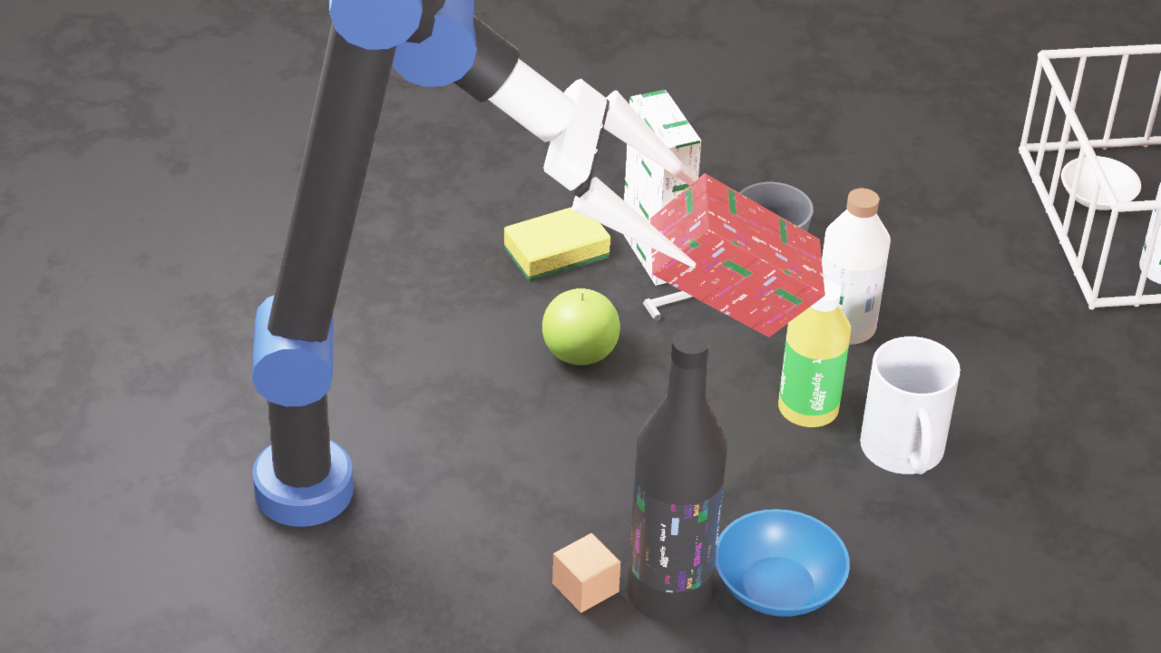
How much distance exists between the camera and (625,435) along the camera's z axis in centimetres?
214.7

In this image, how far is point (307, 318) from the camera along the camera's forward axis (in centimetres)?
190.0

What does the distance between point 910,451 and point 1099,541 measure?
191 millimetres

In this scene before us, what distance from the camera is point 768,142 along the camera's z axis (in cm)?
249.8

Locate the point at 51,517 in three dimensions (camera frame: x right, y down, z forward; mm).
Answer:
(-483, 174, 2046)

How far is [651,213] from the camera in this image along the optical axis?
2.27m

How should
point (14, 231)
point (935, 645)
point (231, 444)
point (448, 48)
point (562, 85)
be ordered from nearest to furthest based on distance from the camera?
point (448, 48), point (935, 645), point (231, 444), point (14, 231), point (562, 85)

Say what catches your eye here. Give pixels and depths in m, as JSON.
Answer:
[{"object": "hex key", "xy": [663, 302], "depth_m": 2.284}, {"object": "bowl", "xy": [782, 561], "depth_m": 2.028}]

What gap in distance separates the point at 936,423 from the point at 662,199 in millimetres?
363

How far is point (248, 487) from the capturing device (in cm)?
208.2

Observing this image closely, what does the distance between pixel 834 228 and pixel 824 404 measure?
0.18 meters

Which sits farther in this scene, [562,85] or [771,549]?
[562,85]

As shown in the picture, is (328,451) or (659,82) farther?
(659,82)

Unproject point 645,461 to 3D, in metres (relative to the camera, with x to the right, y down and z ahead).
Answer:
(0.054, 0.112, 1.864)

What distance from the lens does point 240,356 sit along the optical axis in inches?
87.12

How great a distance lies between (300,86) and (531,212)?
344 mm

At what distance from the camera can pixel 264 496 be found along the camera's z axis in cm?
203.4

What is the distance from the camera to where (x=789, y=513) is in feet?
6.66
